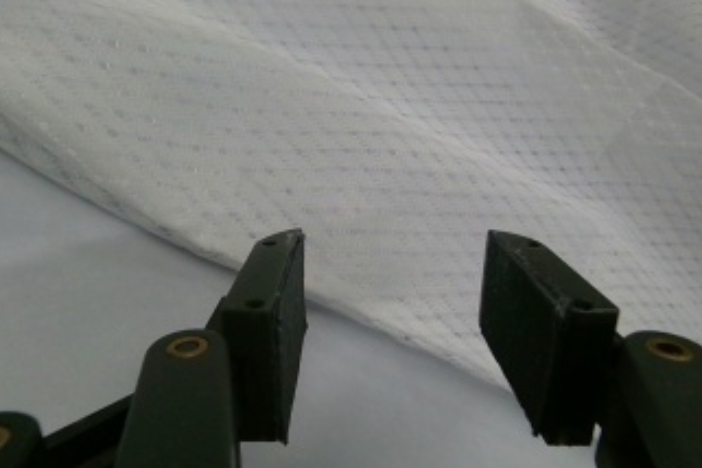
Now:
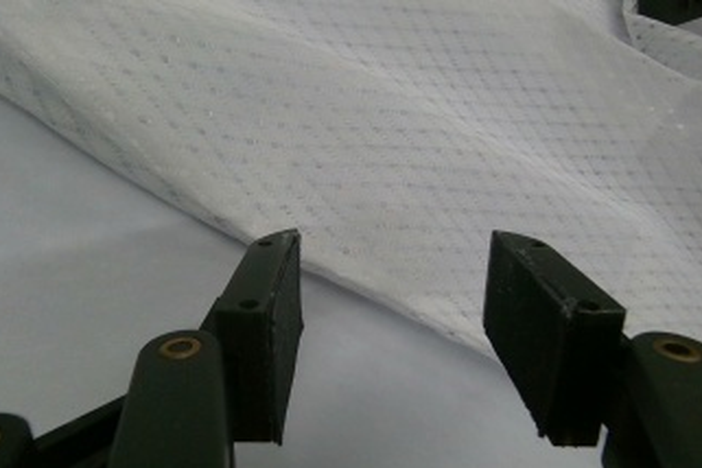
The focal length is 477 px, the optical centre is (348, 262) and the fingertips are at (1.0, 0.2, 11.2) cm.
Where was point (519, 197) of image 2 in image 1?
[477, 198]
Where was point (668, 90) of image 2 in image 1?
[636, 85]
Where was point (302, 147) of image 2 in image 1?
[251, 153]
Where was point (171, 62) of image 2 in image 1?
[110, 68]
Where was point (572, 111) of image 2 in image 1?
[537, 107]
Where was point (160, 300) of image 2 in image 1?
[105, 314]
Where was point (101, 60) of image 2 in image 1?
[32, 67]
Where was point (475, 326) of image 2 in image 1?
[433, 331]
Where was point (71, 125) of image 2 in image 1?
[5, 135]
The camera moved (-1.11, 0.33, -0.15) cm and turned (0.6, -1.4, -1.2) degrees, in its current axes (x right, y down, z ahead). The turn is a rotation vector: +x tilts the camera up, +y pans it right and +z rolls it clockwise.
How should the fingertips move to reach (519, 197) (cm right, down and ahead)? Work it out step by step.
Same point in image 1: (477, 198)
Lens distortion: small
With the camera's turn undone = (477, 198) rotated by (-0.6, 1.4, 1.2) degrees = (491, 206)
Parallax in x = 491 - 519 = -28 px
Pixels from centre = 491 - 348 = 143 px
Depth = (focal length * move right - pixels from centre * move ahead) / parallax = (477 * (-1.11) - 143 * (-0.15)) / (-28) = (-529.47 - (-21.45)) / (-28) = -508.02 / (-28) = 18.1 cm
Right of the camera = (x - centre x) * depth / focal length = (519 - 348) * 18.1 / 477 = 6.5 cm
Down from the camera = (y - centre y) * depth / focal length = (197 - 262) * 18.1 / 477 = -2.5 cm
From the fingertips = (right, down, depth) - fingertips = (6.5, -2.5, 18.1) - (1.0, 0.2, 11.2) = (5.5, -2.7, 6.9) cm
Would closing now pinch that exact spot? no
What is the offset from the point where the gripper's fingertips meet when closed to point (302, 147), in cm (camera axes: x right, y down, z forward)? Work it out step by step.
Same point in image 1: (251, 153)
Lens distortion: small
With the camera's turn undone = (251, 153) rotated by (-0.6, 1.4, 1.2) degrees = (266, 157)
Parallax in x = 266 - 302 = -36 px
Pixels from centre = 266 - 348 = -82 px
Depth = (focal length * move right - pixels from centre * move ahead) / parallax = (477 * (-1.11) - (-82) * (-0.15)) / (-36) = (-529.47 - 12.3) / (-36) = -541.77 / (-36) = 15.0 cm
Right of the camera = (x - centre x) * depth / focal length = (302 - 348) * 15.0 / 477 = -1.4 cm
Down from the camera = (y - centre y) * depth / focal length = (147 - 262) * 15.0 / 477 = -3.6 cm
From the fingertips = (right, down, depth) - fingertips = (-1.4, -3.6, 15.0) - (1.0, 0.2, 11.2) = (-2.4, -3.8, 3.8) cm
Would closing now pinch that exact spot? no
